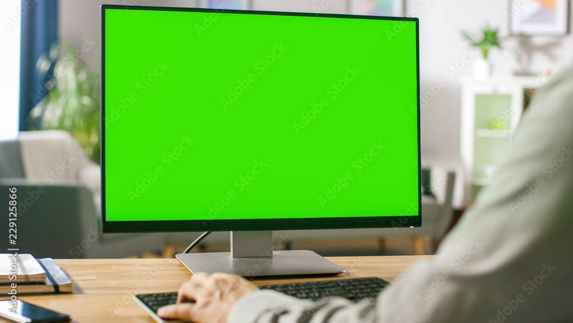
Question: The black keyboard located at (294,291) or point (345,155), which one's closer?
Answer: The black keyboard located at (294,291)

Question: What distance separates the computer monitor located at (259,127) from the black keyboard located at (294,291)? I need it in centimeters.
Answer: About 30 cm

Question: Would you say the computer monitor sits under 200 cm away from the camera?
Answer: Yes

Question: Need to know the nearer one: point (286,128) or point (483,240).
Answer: Point (483,240)

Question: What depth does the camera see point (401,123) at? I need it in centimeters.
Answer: About 138 cm

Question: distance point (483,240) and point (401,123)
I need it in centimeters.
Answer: About 54 cm

